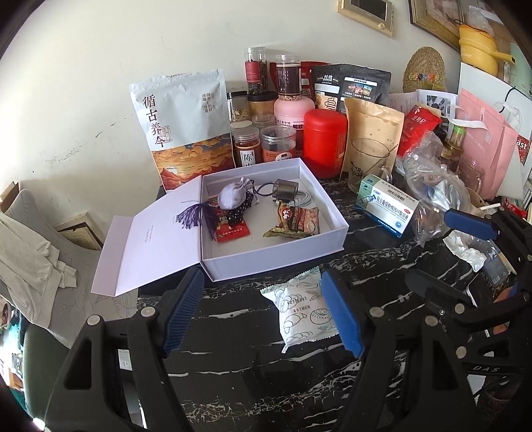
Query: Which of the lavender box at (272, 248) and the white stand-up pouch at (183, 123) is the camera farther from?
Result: That would be the white stand-up pouch.
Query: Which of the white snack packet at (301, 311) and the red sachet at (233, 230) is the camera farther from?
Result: That would be the red sachet.
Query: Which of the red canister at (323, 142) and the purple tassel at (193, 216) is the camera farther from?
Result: That would be the red canister.
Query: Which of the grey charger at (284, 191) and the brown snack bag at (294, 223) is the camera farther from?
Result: That would be the grey charger.
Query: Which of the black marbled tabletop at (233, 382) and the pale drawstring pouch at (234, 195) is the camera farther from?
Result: That would be the pale drawstring pouch.
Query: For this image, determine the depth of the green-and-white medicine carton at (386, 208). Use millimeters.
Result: Roughly 333 mm from the viewpoint.
